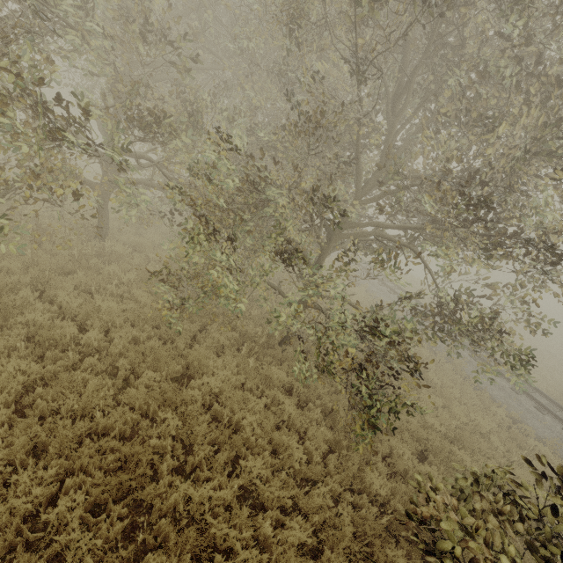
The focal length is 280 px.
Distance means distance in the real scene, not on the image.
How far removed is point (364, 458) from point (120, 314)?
7.10m

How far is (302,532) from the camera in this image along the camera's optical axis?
4.41 m

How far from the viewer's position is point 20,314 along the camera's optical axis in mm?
6457

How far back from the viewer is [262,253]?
577 cm

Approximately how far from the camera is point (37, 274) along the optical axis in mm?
7383

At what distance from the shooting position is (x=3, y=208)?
9102mm

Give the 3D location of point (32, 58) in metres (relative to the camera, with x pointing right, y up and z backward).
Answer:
(-3.66, 3.28, -4.14)

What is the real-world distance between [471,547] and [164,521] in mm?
3908

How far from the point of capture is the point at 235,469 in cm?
539

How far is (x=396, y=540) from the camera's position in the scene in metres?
5.41

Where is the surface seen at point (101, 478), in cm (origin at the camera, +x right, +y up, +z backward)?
(-271, -296, -423)

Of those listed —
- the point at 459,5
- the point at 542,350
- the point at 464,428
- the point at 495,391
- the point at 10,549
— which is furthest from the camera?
the point at 542,350

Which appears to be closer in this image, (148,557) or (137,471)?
(148,557)

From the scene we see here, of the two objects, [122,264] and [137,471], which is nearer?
[137,471]

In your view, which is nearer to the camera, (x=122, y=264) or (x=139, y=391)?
(x=139, y=391)

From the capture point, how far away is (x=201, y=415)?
218 inches

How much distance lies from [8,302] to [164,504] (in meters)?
5.24

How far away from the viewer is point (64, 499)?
3.70m

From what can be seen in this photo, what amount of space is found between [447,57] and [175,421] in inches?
335

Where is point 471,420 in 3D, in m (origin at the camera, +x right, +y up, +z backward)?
(6.32, -4.62, -9.39)

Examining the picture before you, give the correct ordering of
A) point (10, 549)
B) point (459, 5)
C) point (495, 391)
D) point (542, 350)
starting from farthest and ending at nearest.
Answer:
1. point (542, 350)
2. point (495, 391)
3. point (459, 5)
4. point (10, 549)

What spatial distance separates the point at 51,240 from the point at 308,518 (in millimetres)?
10206

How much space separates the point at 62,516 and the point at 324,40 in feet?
28.4
